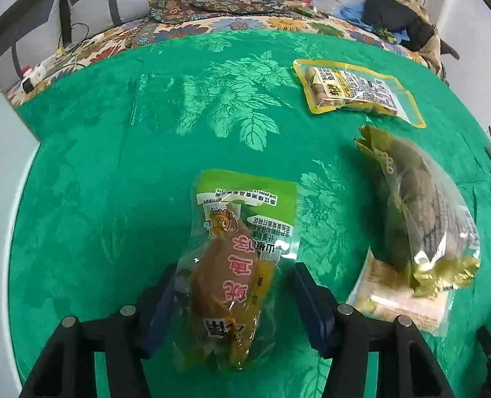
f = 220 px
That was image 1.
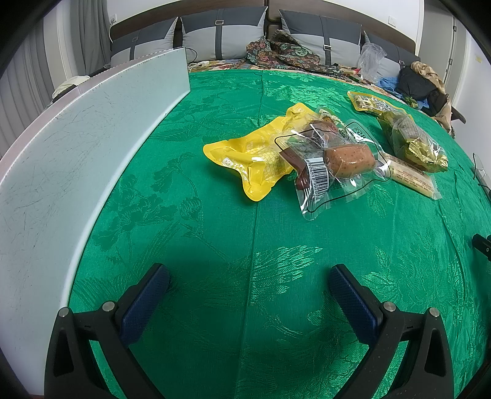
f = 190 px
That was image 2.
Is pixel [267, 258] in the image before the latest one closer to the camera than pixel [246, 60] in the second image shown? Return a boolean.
True
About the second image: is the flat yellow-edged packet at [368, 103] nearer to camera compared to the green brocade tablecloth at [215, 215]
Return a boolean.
False
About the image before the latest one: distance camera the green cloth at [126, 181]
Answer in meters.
0.15 metres
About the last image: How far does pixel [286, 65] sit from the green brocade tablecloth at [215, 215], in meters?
0.95 metres
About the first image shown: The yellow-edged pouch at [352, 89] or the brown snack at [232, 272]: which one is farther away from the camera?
The yellow-edged pouch
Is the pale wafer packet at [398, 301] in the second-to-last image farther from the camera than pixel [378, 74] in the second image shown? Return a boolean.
False
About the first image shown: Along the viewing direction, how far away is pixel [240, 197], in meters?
0.13 metres
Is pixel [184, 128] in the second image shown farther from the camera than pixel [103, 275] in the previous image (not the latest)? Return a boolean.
True
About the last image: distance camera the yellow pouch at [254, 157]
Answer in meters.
0.14 metres
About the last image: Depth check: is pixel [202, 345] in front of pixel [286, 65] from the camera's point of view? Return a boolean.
True
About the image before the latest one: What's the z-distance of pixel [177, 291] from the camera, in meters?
0.10 metres
